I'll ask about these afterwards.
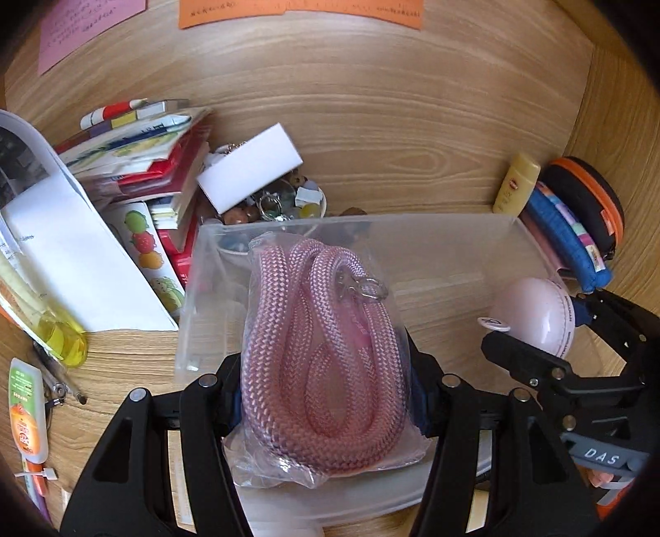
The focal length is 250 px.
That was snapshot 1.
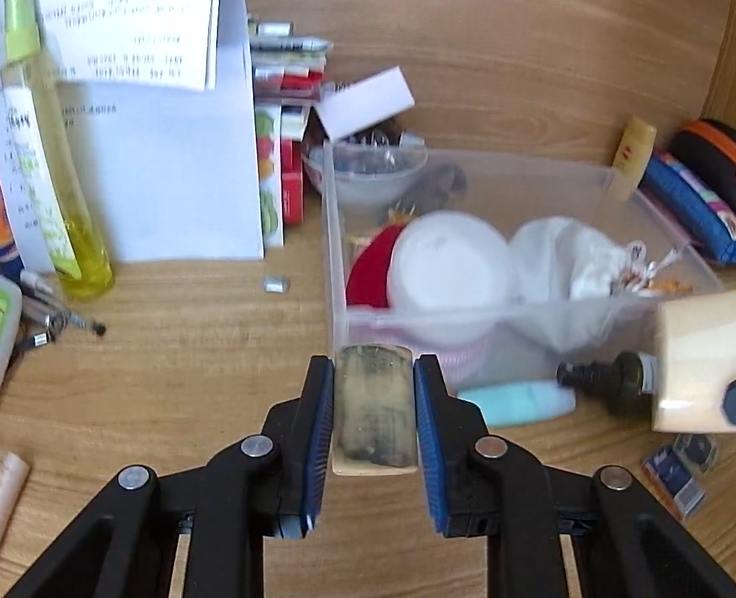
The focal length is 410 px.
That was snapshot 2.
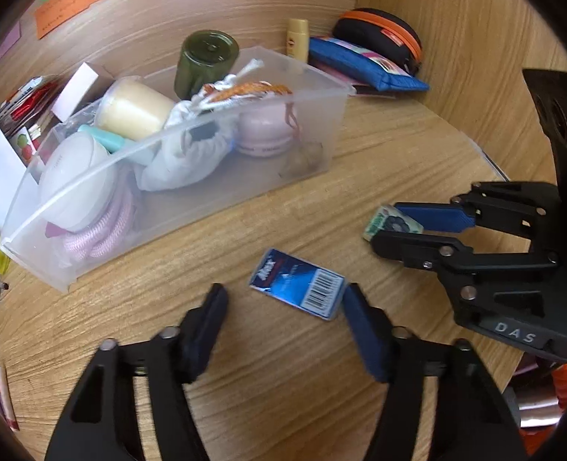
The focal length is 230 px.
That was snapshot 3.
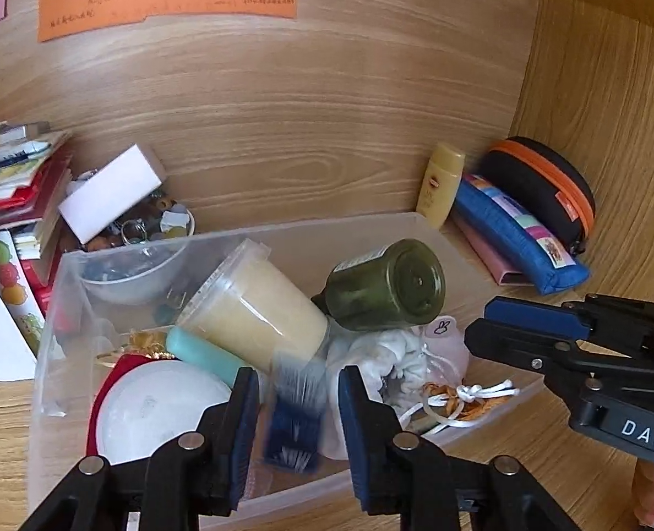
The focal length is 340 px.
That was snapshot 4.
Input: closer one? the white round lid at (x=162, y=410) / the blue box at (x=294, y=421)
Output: the white round lid
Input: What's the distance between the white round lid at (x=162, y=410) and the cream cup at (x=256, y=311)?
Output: 6.7 cm
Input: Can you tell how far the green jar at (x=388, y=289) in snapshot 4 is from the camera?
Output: 14.7 cm
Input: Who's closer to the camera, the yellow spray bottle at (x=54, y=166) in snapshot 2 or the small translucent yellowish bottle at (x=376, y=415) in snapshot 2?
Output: the small translucent yellowish bottle
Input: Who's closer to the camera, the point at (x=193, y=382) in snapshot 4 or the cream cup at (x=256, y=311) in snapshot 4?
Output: the point at (x=193, y=382) in snapshot 4
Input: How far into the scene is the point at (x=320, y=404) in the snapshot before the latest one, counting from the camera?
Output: 9.0 cm
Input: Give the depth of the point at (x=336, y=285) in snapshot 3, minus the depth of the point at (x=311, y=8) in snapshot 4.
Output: -10.1 cm
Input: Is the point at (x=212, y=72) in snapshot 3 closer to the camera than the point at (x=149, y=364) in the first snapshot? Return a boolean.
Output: true
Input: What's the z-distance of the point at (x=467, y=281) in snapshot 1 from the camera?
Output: 22.3 cm
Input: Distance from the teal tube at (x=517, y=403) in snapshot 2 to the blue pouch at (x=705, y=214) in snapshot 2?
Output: 31.1 cm
